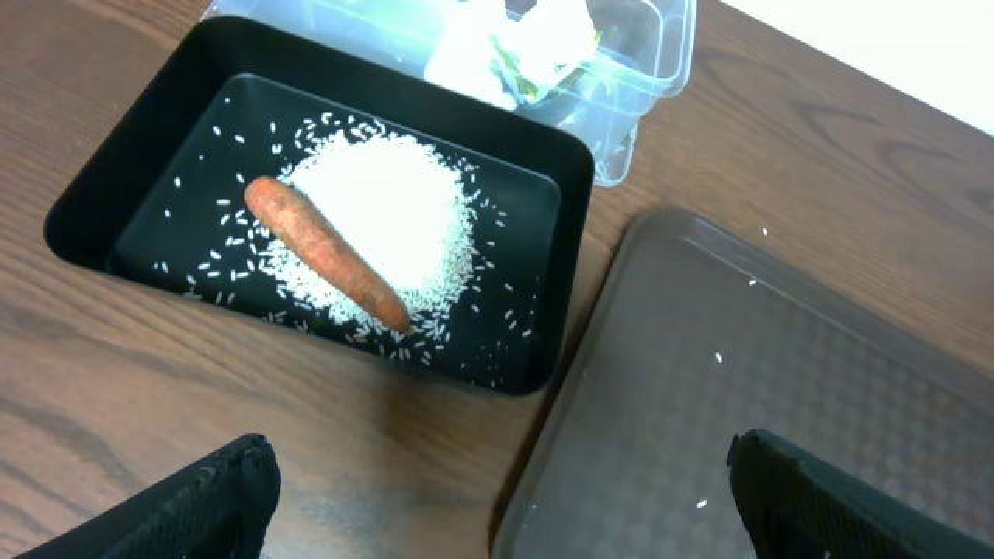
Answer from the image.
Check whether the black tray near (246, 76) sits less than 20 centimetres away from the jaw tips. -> no
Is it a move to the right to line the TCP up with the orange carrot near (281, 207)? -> no
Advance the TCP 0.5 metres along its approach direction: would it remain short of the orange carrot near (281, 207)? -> no
